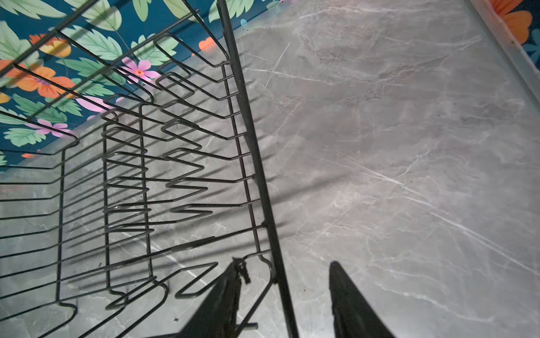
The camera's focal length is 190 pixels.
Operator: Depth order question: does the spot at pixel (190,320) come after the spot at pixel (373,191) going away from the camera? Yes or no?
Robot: no
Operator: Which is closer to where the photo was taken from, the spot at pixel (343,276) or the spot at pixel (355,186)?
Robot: the spot at pixel (343,276)
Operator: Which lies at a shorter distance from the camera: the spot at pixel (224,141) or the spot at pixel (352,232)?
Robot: the spot at pixel (352,232)
